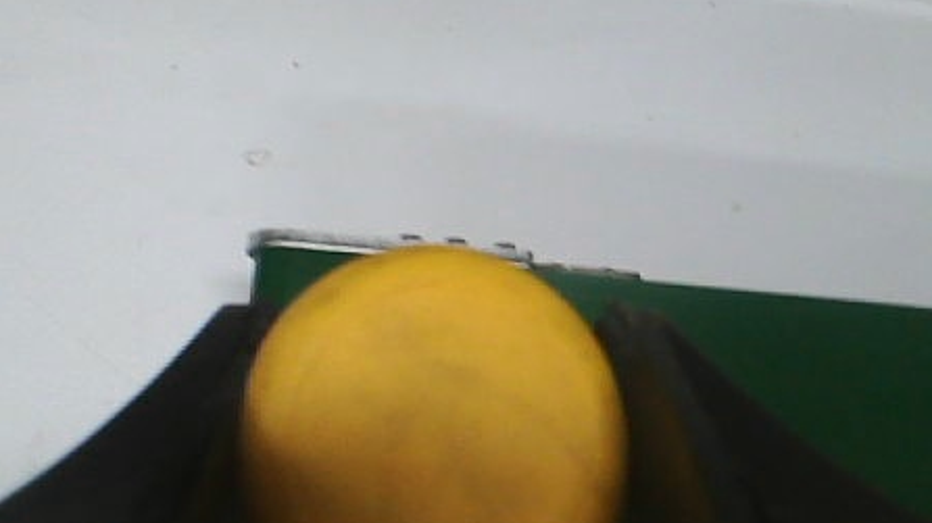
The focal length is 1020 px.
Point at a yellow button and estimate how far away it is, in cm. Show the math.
Position in the image: (434, 428)
Opposite edges: (242, 455), (624, 455)
Apparent size = 624 - 242 = 382 px
True size ≈ 3.8 cm
Depth = focal length · true size / apparent size = 1020 · 3.8 / 382 = 10.1 cm
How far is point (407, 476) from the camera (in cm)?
9.7
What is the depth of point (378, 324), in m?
0.103
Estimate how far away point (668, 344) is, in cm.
10.8
